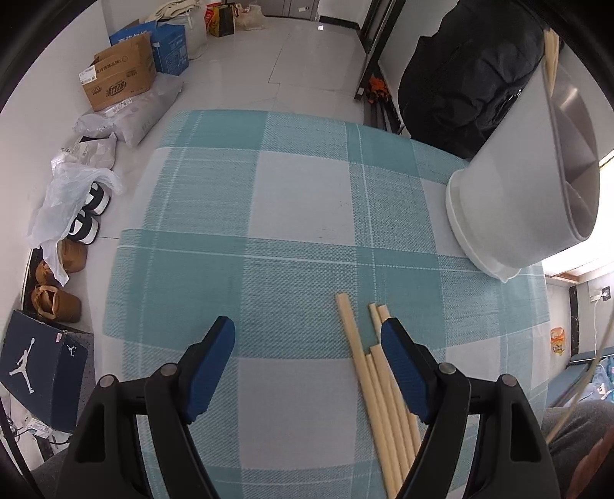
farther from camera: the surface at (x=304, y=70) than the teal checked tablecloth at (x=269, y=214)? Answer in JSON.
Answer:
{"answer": true}
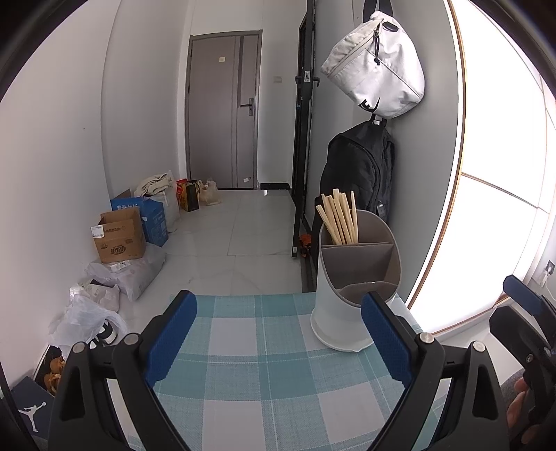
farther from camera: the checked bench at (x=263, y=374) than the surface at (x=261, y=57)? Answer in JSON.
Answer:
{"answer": false}
